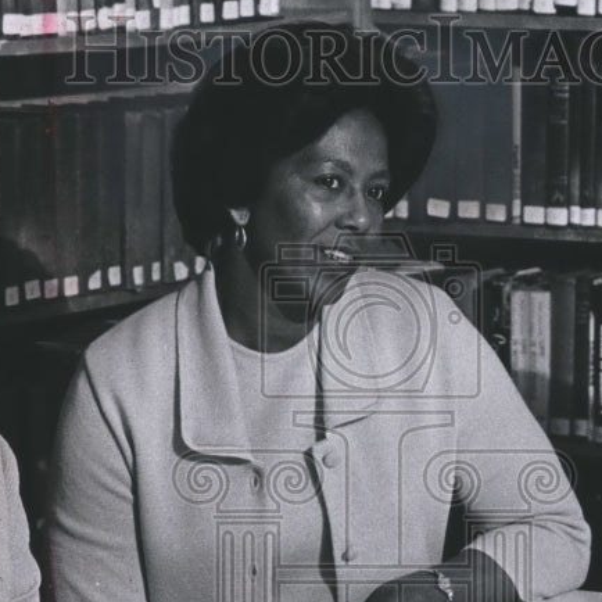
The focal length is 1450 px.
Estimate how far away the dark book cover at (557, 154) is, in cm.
219.3
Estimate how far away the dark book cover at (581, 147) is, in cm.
219.3
